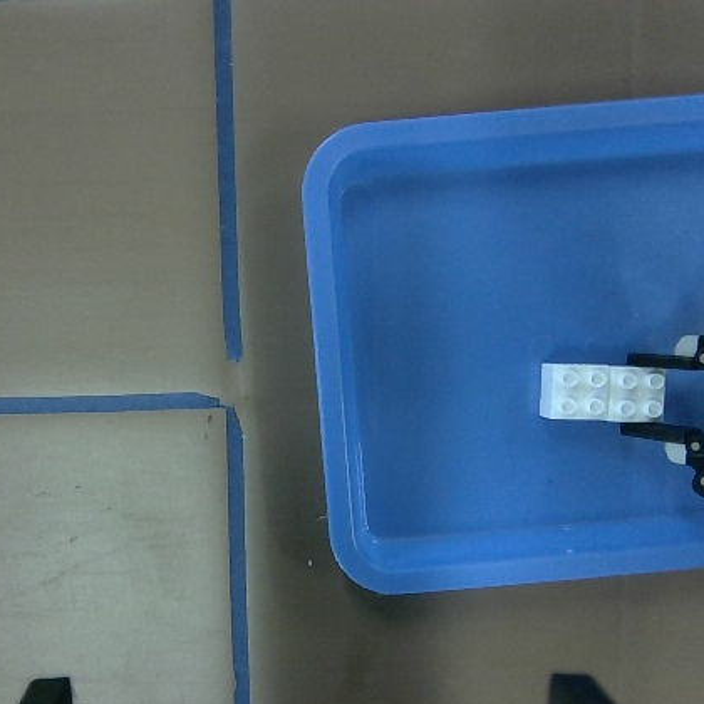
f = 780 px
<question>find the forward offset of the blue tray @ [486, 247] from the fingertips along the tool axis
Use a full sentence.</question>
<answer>Looking down the gripper's axis, the fingertips are behind the blue tray by 31.4 centimetres.</answer>
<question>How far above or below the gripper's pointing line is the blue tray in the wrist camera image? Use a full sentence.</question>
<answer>The up/down move of the end effector in its own frame that lines it up with the blue tray is 11.9 centimetres up.</answer>
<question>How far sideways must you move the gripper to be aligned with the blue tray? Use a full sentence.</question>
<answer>The off-center distance of the blue tray from the gripper centerline is 12.6 centimetres right.</answer>
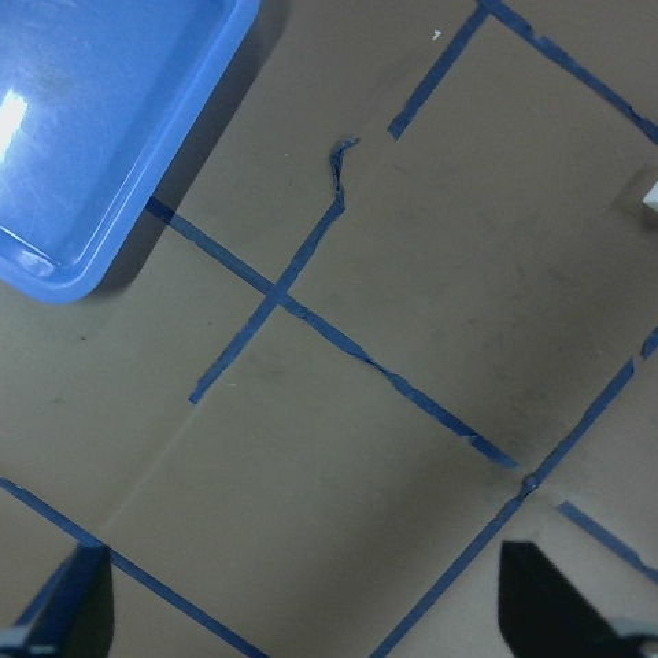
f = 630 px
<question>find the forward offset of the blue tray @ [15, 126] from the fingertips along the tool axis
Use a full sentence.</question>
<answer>Looking down the gripper's axis, the fingertips are behind the blue tray by 29.9 centimetres.</answer>
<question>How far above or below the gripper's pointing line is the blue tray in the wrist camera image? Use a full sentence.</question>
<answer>The up/down move of the end effector in its own frame that lines it up with the blue tray is 17.2 centimetres up.</answer>
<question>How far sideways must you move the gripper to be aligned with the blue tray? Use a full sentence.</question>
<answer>The off-center distance of the blue tray from the gripper centerline is 18.0 centimetres left.</answer>
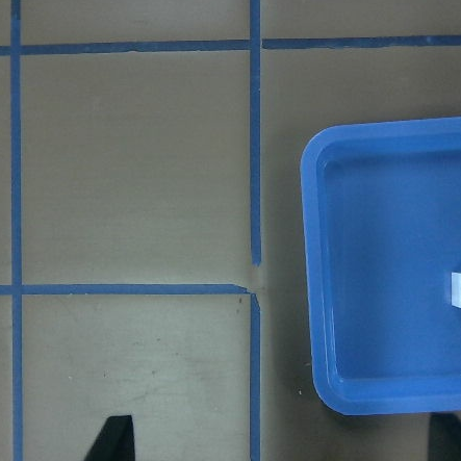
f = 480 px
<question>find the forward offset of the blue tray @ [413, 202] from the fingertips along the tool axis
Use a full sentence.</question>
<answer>Looking down the gripper's axis, the fingertips are behind the blue tray by 31.4 centimetres.</answer>
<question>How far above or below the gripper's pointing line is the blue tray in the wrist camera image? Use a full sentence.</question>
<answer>The up/down move of the end effector in its own frame that lines it up with the blue tray is 6.7 centimetres up.</answer>
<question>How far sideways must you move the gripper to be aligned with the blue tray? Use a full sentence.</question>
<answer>The off-center distance of the blue tray from the gripper centerline is 14.9 centimetres right.</answer>
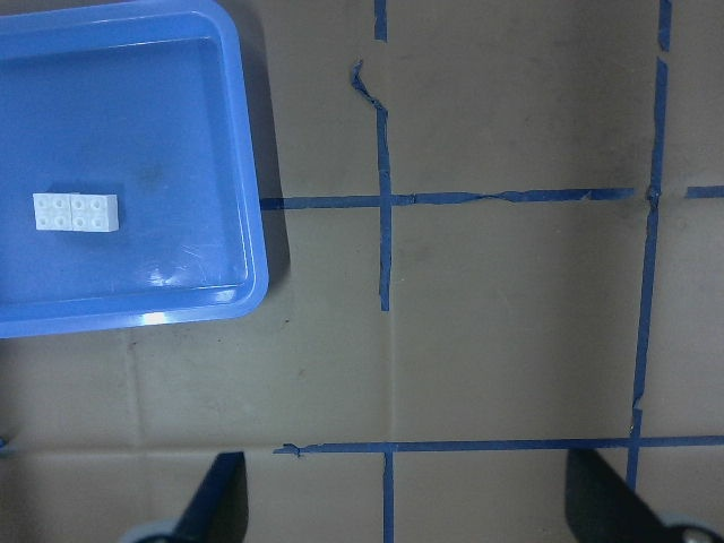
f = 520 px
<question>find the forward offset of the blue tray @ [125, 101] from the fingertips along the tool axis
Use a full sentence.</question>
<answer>Looking down the gripper's axis, the fingertips are behind the blue tray by 31.4 centimetres.</answer>
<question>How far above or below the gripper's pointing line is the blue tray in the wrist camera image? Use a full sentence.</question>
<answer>The up/down move of the end effector in its own frame that lines it up with the blue tray is 17.9 centimetres up.</answer>
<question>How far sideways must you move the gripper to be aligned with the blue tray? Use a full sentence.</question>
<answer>The off-center distance of the blue tray from the gripper centerline is 22.2 centimetres left.</answer>
